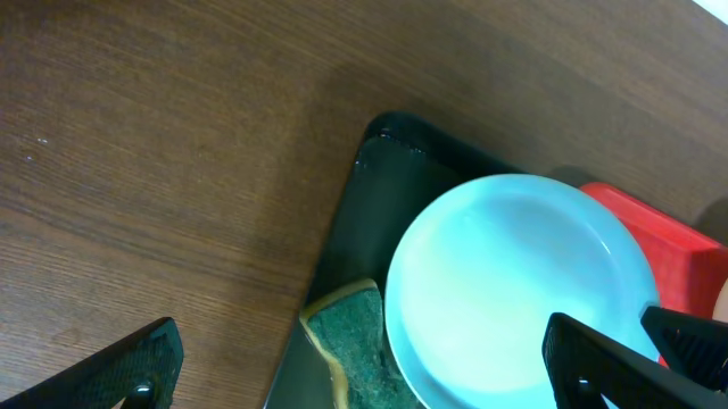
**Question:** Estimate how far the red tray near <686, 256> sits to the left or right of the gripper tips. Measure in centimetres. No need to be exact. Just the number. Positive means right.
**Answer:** 33

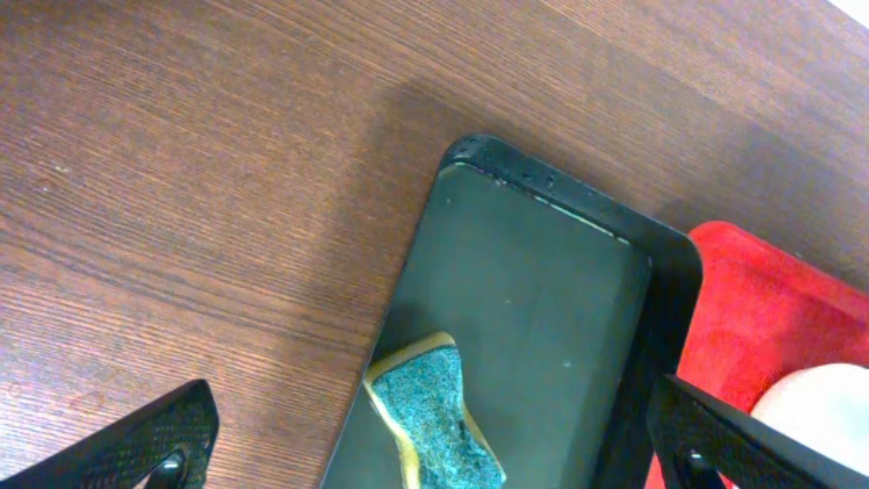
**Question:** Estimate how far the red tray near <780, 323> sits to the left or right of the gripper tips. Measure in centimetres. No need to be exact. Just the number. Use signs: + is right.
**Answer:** 28

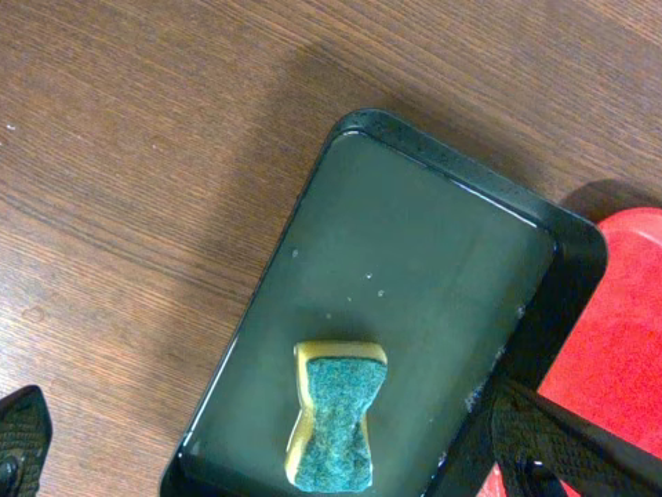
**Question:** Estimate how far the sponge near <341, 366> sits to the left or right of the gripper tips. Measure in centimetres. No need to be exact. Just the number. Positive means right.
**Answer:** 4

